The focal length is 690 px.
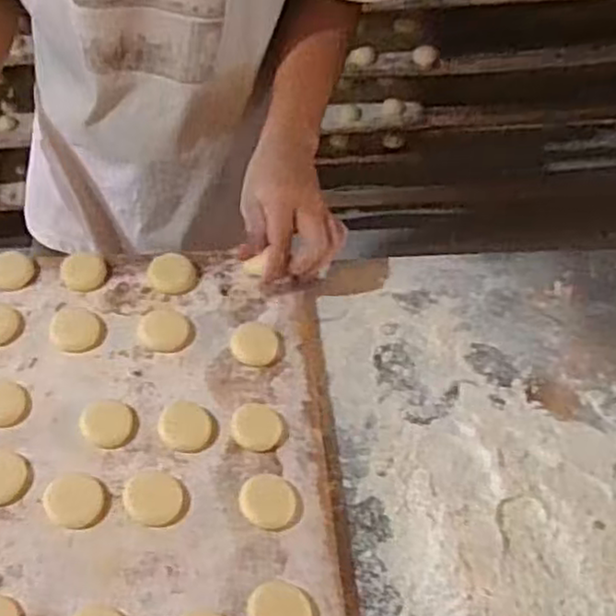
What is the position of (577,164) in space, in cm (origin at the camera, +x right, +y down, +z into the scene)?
(71.5, -37.5, 216.4)

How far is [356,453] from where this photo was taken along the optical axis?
0.63 metres

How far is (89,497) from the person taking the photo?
0.54 metres

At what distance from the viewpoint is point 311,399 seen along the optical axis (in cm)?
63.2

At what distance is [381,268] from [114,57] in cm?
35.2

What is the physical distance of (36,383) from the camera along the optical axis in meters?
0.59

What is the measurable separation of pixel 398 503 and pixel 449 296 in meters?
0.23

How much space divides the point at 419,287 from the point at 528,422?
0.567ft

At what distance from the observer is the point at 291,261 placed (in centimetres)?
67.6

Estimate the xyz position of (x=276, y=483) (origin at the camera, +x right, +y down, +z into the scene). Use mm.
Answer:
(-29, 151, 570)

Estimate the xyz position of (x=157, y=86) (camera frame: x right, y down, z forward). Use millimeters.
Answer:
(-165, -230, 744)

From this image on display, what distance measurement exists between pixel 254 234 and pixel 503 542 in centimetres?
35.6

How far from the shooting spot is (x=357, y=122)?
1651 mm

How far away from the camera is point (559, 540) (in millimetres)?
590

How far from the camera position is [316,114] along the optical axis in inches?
29.19

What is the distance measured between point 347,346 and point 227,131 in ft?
0.98

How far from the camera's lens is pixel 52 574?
0.50m
